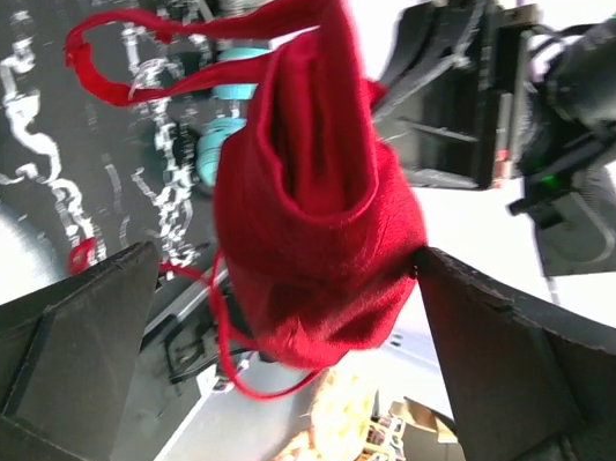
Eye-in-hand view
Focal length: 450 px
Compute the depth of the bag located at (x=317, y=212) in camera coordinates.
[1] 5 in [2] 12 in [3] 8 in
1
